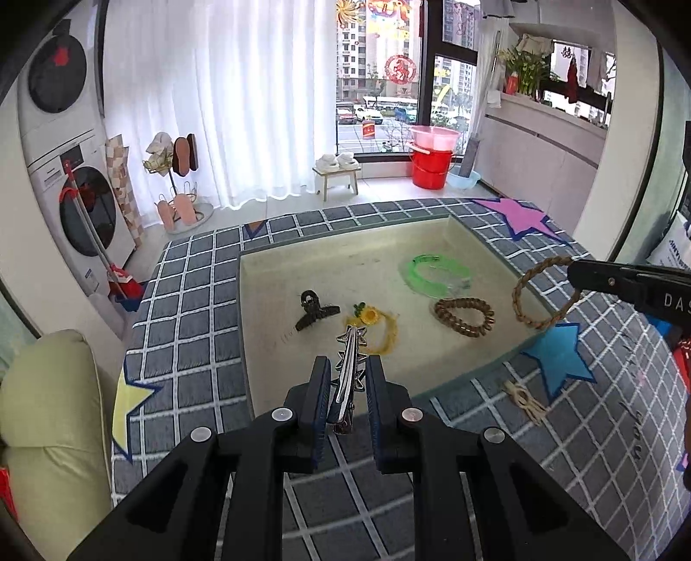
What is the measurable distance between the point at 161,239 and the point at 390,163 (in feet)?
5.724

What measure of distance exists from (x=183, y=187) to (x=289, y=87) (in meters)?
0.950

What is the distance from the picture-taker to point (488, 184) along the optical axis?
180.8 cm

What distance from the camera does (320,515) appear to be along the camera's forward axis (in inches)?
5.24

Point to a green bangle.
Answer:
[436, 274]

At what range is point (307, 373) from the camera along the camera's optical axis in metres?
0.211

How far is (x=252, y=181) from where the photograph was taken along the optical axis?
1605 mm

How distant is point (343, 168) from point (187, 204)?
3.317 feet

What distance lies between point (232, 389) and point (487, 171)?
2260mm

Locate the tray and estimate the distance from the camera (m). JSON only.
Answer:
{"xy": [367, 266], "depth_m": 0.309}

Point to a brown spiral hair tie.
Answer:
(464, 315)

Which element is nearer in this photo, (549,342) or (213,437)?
(213,437)

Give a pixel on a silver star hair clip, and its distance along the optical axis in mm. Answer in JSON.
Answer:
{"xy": [350, 367], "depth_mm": 128}

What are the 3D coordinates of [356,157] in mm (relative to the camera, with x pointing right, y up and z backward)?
(66, 1019, -1794)

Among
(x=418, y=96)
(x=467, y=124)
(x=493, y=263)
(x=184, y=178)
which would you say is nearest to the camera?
(x=493, y=263)

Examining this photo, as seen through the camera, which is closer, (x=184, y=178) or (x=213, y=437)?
(x=213, y=437)

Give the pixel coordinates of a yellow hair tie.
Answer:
[376, 326]

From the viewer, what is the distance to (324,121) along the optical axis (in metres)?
1.457

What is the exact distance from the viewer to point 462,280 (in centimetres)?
26.4

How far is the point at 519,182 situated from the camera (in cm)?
148.8

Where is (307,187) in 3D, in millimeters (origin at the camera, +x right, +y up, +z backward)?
(-285, 762, -1761)

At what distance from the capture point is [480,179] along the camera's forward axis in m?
1.877
